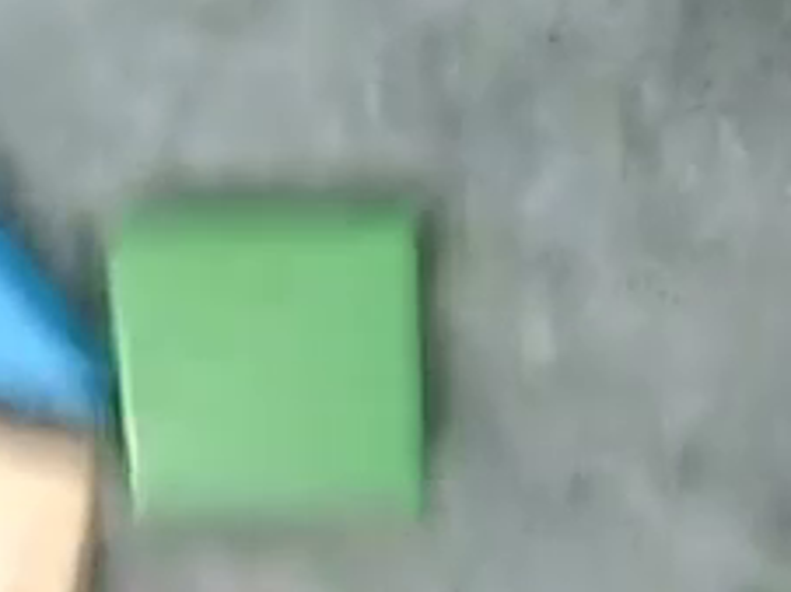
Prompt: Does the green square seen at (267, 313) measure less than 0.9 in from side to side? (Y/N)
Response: N

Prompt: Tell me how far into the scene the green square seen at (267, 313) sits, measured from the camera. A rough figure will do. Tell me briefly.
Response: Around 7 in.

